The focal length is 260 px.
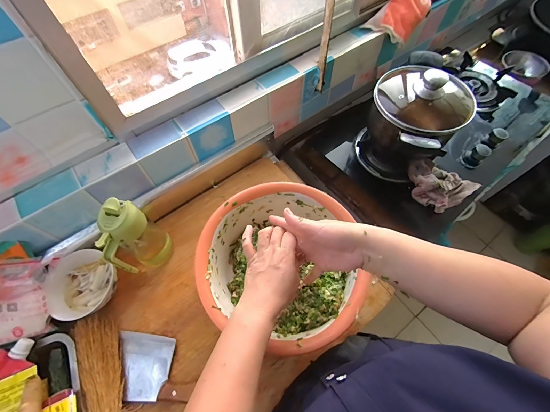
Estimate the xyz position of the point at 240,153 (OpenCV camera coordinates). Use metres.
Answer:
(-0.086, -0.132, 0.659)

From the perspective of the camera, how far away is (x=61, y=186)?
1.508 ft

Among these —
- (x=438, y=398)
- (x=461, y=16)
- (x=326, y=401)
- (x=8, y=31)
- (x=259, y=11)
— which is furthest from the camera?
(x=461, y=16)

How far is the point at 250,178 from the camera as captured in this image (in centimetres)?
66.1

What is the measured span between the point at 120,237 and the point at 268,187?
0.877 feet

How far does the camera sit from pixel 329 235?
1.105 feet

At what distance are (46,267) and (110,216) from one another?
0.17 m

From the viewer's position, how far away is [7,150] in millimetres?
424

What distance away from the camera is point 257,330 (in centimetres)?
31.5

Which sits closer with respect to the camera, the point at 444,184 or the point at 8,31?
the point at 8,31

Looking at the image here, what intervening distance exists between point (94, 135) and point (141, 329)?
14.60 inches

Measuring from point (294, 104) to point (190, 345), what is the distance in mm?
581

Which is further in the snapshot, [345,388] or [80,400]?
[80,400]

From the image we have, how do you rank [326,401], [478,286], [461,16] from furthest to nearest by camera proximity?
[461,16] > [478,286] > [326,401]

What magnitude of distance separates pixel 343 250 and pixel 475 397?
0.18 m

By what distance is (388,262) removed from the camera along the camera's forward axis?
0.33m

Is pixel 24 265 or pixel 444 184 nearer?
pixel 24 265

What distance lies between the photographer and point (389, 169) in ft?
2.32

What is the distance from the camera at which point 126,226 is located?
1.373ft

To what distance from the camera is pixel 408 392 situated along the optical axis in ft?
0.72

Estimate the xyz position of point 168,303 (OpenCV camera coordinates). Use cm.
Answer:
(-21.0, 19.4, 52.1)

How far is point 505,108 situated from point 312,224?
6.497ft

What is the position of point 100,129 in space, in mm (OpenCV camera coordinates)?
(-317, -140, 478)
